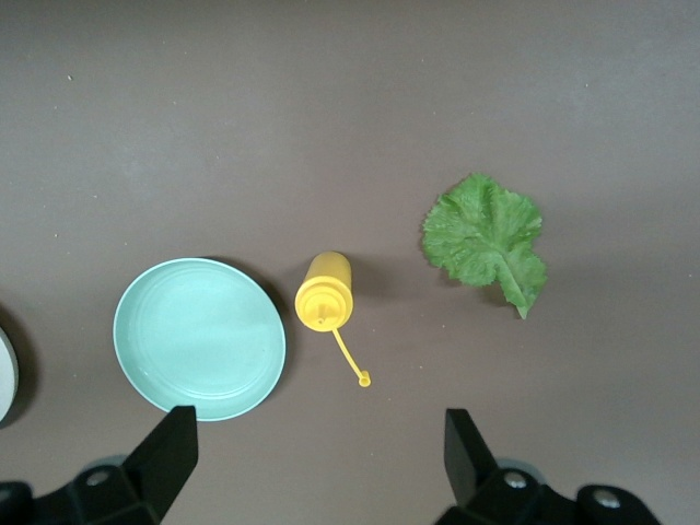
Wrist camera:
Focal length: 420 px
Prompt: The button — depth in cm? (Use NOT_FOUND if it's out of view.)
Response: NOT_FOUND

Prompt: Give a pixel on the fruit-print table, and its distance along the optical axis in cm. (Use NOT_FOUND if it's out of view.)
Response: NOT_FOUND

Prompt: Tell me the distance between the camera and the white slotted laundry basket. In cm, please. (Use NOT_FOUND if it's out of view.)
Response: NOT_FOUND

Prompt: Are the camera and the lettuce separated by more than 24 cm? (Use NOT_FOUND if it's out of view.)
Response: Yes

